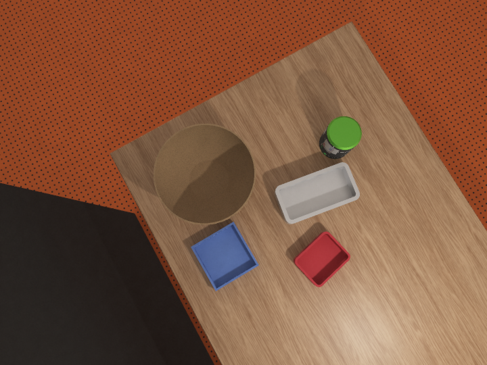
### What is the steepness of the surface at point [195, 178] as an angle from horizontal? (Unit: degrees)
0

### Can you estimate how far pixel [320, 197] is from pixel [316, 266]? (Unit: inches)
6

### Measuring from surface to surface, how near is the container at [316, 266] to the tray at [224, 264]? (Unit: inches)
3

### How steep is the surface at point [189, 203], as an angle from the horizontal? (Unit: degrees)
43

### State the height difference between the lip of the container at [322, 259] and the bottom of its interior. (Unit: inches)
1

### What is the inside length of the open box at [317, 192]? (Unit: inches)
6

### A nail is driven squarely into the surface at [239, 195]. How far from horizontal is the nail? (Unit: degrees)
39

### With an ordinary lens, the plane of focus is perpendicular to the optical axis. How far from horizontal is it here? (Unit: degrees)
8

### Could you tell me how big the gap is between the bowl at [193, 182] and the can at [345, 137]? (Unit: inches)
6

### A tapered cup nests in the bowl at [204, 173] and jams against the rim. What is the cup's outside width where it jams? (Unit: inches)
8

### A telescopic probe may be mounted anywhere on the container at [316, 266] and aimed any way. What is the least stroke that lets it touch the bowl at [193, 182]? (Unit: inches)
7

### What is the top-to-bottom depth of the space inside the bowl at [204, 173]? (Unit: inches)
4

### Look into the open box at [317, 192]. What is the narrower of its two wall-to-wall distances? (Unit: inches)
3

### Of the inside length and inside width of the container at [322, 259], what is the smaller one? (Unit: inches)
3

